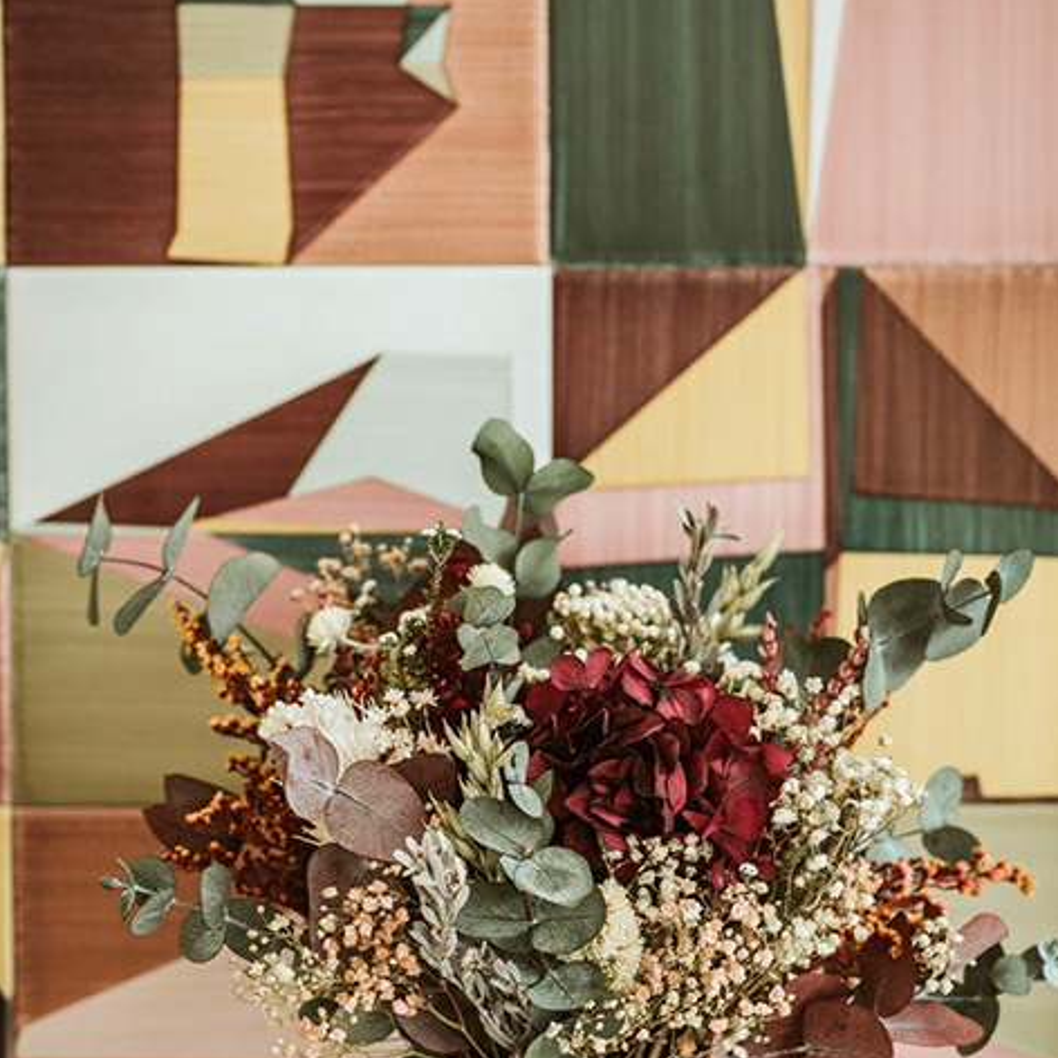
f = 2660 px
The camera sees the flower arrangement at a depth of 1.02 metres.
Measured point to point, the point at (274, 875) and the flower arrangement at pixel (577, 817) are 0.14 metres apart.
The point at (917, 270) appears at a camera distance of 1.24 metres.
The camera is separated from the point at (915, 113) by 1.24 metres.
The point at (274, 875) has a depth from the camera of 1.09 metres.
